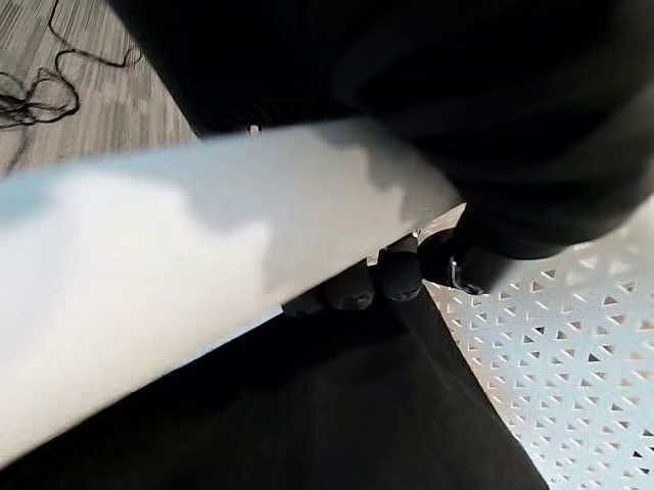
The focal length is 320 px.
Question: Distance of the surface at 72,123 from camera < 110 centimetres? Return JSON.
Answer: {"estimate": true}

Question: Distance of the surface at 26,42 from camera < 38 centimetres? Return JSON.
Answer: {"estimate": false}

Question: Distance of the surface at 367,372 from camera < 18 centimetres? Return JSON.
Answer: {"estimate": true}

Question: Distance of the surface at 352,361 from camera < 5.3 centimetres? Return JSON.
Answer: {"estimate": false}

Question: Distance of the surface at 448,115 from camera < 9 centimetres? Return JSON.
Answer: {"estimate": true}

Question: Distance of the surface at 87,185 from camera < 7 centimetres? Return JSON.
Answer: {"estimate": true}

